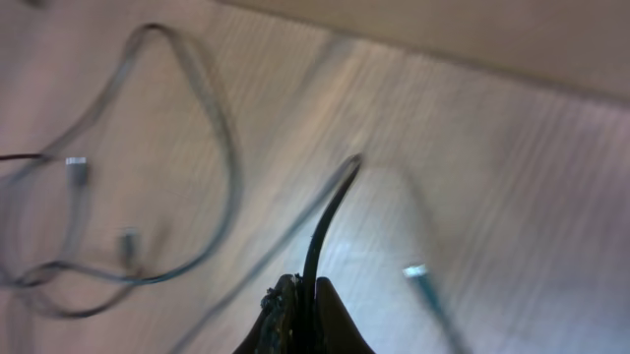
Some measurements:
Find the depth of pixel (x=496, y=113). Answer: about 8.7 inches
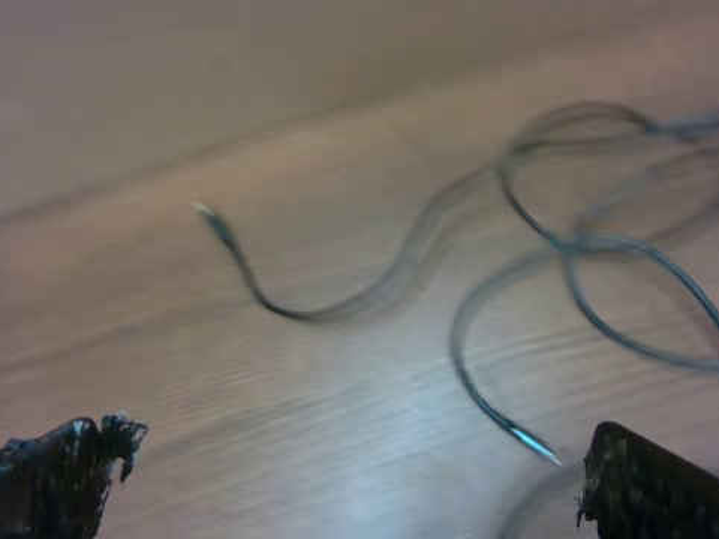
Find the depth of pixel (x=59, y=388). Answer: about 16.0 inches
